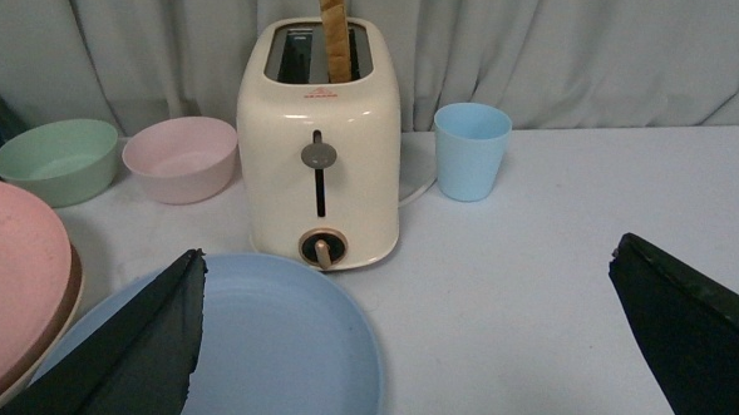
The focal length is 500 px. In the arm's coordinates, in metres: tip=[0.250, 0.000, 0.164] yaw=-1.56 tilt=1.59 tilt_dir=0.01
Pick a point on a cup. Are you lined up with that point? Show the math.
Cup: at (472, 151)
Going straight down, the gripper lands: below the picture
Offset right in the picture: about 0.109 m
Offset up in the picture: about 0.337 m
Picture right, in the arm's axes = (cos(yaw), sin(yaw)) = (cos(-1.56), sin(-1.56)) = (0.011, -1.000)
Picture up, in the arm's axes = (-sin(yaw), cos(yaw)) = (1.000, 0.011)
Move = offset right * picture right + offset up * picture up = 0.109 * (0.011, -1.000) + 0.337 * (1.000, 0.011) = (0.338, -0.105) m
New position = tip + move = (0.250, 0.000) + (0.338, -0.105) = (0.588, -0.105) m
Distance to move = sqrt(0.338^2 + (-0.105)^2) = 0.354 m
Lined up (within 0.02 m)? 0.354 >= 0.02, so no
